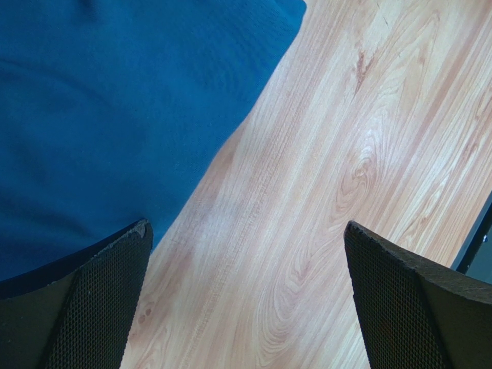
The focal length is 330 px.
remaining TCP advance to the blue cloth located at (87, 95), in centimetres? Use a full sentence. The forward offset of the blue cloth from the gripper's fingertips along the tool axis is 4 centimetres.
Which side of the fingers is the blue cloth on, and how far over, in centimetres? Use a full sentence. The side offset from the fingertips to the blue cloth works out to 7 centimetres to the left.
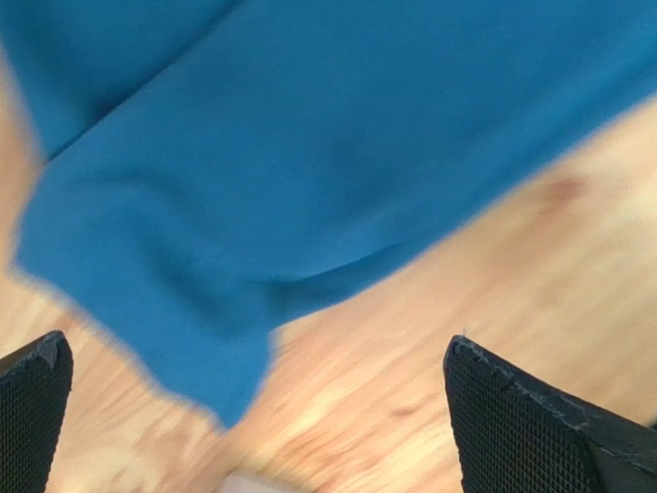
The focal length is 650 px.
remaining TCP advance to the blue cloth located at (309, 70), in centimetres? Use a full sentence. The forward offset of the blue cloth from the gripper's fingertips along the tool axis is 13 centimetres.
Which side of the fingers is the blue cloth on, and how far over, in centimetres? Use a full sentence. The side offset from the fingertips to the blue cloth works out to 2 centimetres to the right.
